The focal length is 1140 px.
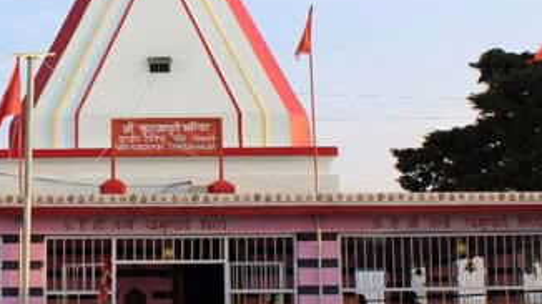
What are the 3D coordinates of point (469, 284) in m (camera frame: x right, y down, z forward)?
(2.66, 1.79, 15.74)

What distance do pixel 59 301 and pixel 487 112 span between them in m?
16.7

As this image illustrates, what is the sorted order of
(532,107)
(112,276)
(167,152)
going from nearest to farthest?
1. (112,276)
2. (167,152)
3. (532,107)

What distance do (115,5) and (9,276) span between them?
7768mm

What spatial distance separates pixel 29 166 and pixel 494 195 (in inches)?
238

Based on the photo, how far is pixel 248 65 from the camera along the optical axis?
20.8m

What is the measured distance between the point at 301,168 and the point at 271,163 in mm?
529

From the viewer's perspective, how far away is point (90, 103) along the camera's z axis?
2027cm

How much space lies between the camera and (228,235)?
1511 cm

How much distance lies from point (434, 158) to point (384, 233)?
1719 cm

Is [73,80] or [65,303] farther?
[73,80]

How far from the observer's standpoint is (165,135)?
1968 centimetres

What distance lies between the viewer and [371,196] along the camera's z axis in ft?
49.5

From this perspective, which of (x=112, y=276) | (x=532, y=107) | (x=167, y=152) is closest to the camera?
(x=112, y=276)

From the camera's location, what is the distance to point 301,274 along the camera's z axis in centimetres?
1514

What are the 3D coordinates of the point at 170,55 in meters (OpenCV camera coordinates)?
(-1.83, -1.76, 20.68)

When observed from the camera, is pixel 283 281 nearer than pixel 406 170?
Yes

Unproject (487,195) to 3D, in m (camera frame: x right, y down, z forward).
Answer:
(2.80, 0.56, 15.16)

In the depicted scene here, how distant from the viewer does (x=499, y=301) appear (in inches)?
744

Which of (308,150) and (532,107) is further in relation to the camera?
(532,107)

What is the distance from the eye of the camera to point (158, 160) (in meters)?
19.7

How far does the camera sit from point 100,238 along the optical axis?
15029mm

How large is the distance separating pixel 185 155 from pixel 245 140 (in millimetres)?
1238
